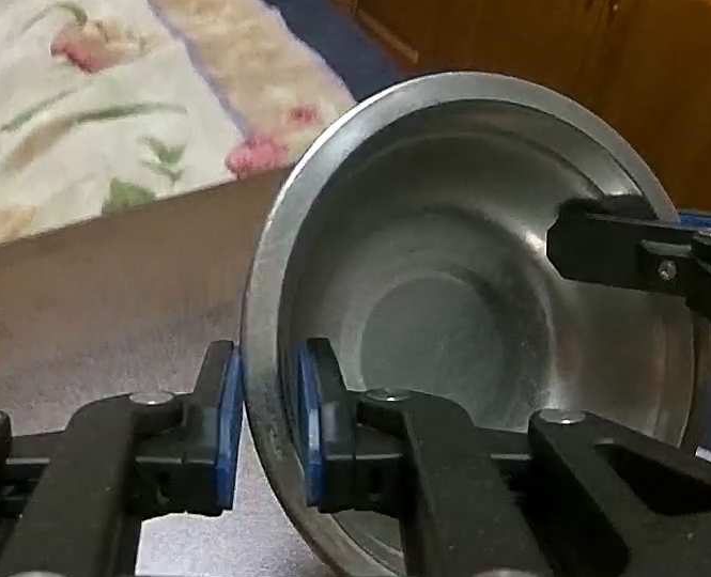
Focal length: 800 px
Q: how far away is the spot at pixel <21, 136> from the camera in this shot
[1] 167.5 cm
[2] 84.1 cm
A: [2] 84.1 cm
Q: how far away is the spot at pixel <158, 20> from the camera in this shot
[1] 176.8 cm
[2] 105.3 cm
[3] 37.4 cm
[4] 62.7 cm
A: [2] 105.3 cm
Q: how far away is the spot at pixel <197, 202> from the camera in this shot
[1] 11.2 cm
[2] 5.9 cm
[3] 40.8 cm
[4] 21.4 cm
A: [3] 40.8 cm
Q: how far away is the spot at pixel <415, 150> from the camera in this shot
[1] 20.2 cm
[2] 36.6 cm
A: [1] 20.2 cm
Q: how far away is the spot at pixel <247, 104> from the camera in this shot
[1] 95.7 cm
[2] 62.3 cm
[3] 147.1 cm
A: [1] 95.7 cm
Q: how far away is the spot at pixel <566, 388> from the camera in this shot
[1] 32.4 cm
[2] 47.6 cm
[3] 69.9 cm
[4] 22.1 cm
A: [4] 22.1 cm
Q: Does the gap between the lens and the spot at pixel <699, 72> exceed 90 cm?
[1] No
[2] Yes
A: [2] Yes
